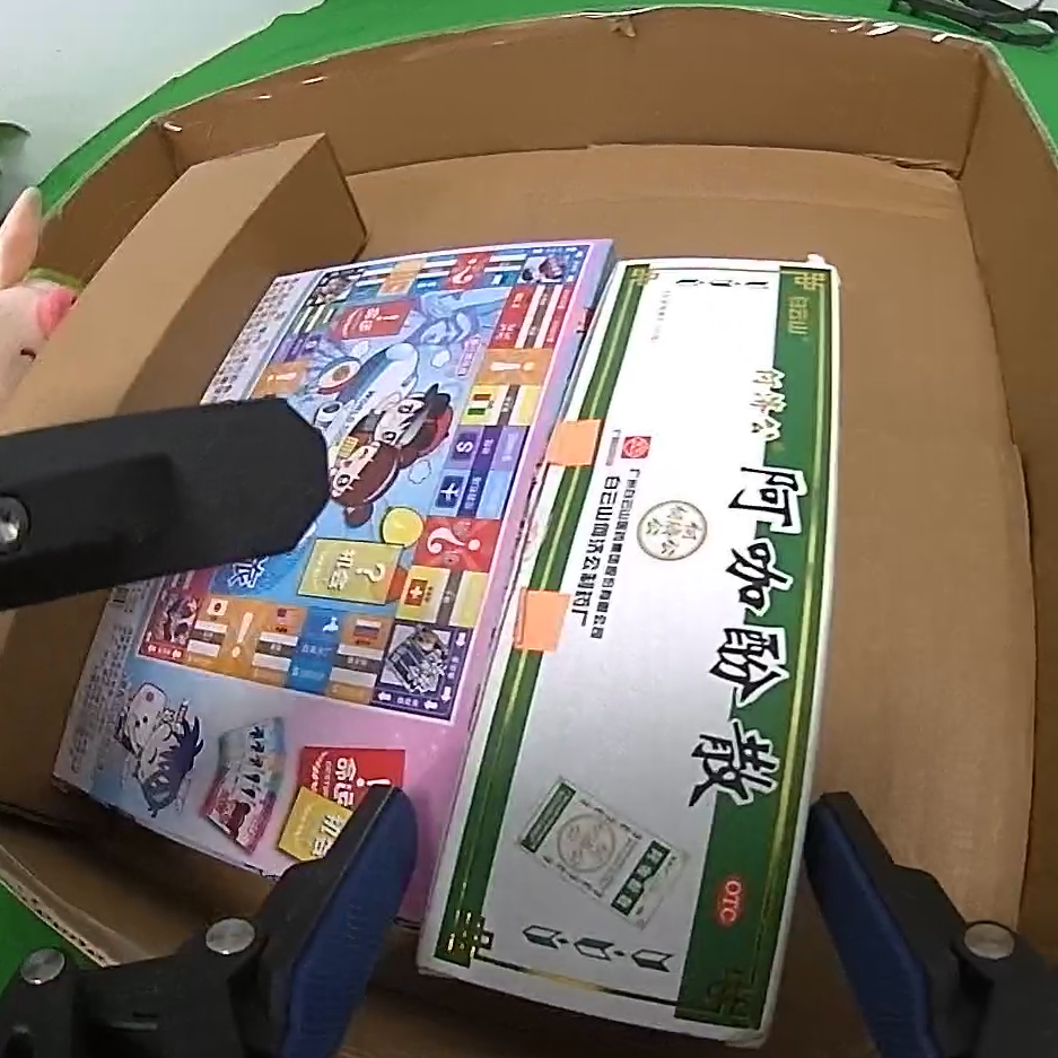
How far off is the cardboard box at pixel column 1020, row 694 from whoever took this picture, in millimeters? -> around 149 millimeters
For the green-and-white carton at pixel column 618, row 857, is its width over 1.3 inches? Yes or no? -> yes
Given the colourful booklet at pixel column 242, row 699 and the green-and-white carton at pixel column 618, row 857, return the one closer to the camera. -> the green-and-white carton
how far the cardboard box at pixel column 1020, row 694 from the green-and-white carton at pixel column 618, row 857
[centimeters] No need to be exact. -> around 11 centimeters
